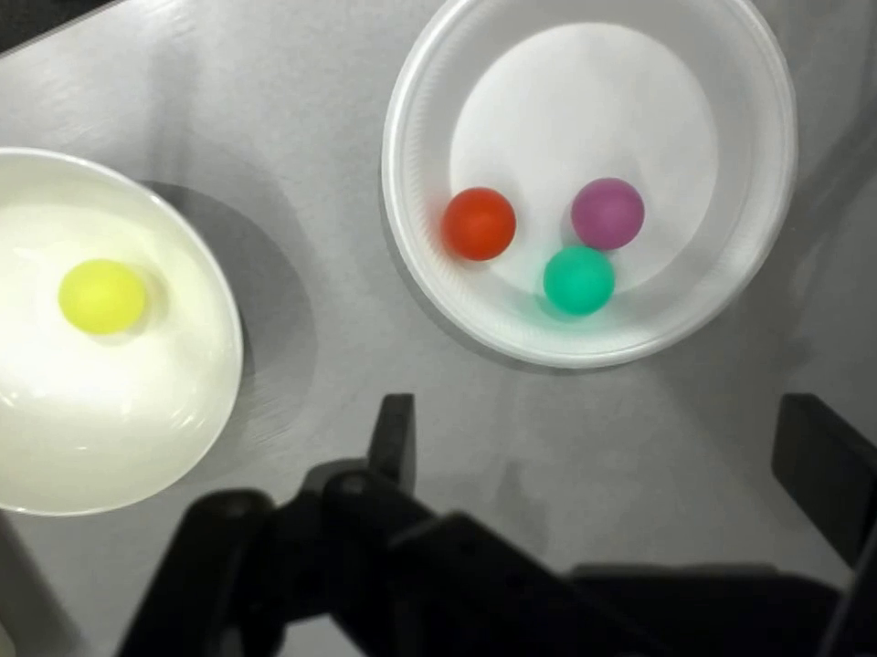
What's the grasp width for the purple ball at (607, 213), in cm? approx. 3.8 centimeters
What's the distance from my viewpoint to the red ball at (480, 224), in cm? approx. 35.3 centimeters
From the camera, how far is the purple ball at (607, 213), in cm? approx. 35.0 centimeters
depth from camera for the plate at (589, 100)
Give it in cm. approx. 36.9 centimeters
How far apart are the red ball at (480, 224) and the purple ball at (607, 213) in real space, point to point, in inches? approx. 2.6 inches
